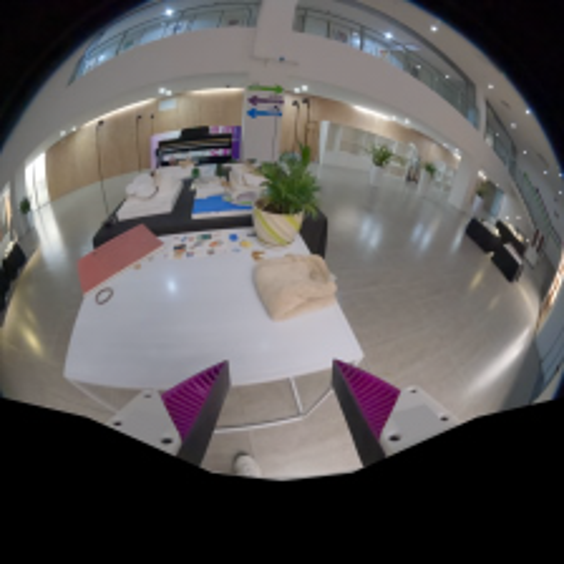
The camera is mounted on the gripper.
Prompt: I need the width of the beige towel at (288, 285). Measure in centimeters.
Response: around 19.6 cm

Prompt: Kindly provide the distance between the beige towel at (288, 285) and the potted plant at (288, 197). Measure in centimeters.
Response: around 26.2 cm

